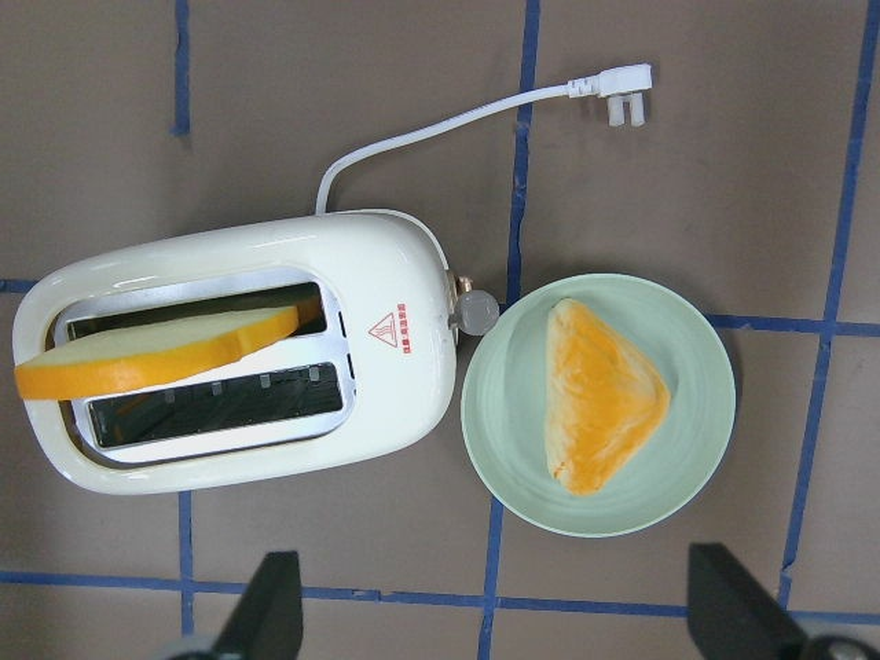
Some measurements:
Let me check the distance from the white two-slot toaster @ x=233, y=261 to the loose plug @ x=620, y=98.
About 28 centimetres.
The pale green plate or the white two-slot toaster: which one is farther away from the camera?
The pale green plate.
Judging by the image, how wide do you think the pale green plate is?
About 20 centimetres.
